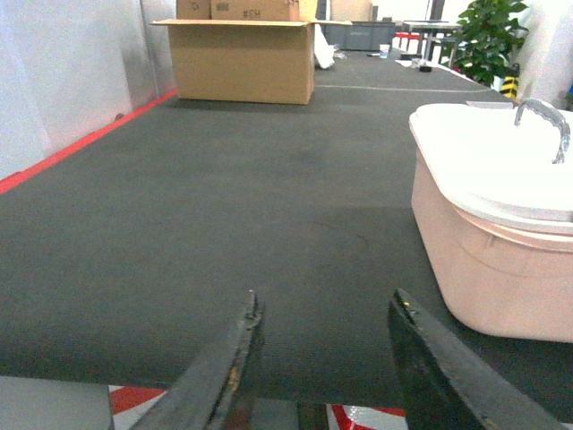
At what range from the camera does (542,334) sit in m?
0.35

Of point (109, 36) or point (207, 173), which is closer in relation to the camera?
point (207, 173)

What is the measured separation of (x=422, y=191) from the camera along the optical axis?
1.605 ft

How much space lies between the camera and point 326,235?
21.09 inches

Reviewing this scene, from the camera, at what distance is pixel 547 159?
351 millimetres

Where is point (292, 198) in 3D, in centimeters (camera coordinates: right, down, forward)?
(0.0, -4.2, 63.9)

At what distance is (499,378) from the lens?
0.221 feet

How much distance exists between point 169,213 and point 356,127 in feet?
2.08

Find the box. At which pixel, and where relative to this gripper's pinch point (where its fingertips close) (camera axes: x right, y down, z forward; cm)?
(488, 243), offset (15.6, -0.5, 19.8)

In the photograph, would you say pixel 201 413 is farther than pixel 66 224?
No

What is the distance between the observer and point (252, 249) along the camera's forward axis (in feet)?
1.65

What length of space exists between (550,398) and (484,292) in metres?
0.12

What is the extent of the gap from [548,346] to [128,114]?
3.940 feet

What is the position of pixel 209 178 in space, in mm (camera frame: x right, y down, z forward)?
(-165, -86, 713)

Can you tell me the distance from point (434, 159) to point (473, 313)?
0.522ft

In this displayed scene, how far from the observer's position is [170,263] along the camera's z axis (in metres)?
0.48

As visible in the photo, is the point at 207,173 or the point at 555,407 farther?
the point at 207,173

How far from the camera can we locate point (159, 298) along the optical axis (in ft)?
1.39
